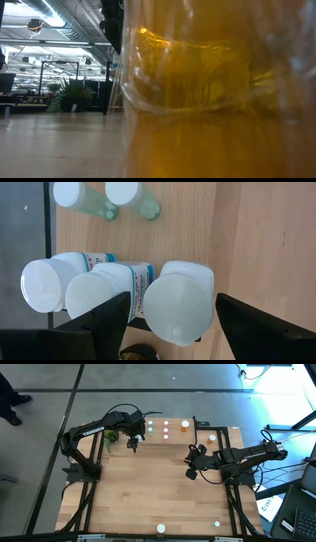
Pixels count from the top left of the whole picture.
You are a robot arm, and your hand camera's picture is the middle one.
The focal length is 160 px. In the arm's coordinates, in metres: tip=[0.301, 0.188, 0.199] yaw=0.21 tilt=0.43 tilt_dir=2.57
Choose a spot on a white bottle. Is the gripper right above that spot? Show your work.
White bottle: pixel (180, 307)
Spot straight below the gripper: (174, 300)
Gap right in the picture ≈ 0.008 m
Gap up in the picture ≈ 0.001 m
Picture right, in the arm's axes = (cos(yaw), sin(yaw)) = (cos(0.21), sin(0.21)) = (0.978, 0.208)
Picture up, in the arm's axes = (-sin(yaw), cos(yaw)) = (-0.208, 0.978)
Move = gap right × picture right + gap up × picture up = 0.008 × (0.978, 0.208) + 0.001 × (-0.208, 0.978) = (0.008, 0.003) m
New position = tip + move = (0.301, 0.188) + (0.008, 0.003) = (0.309, 0.191) m
Distance to move = √(0.008² + 0.003²) = 0.009 m
Lined up (within 0.02 m)? 0.009 < 0.02, so yes
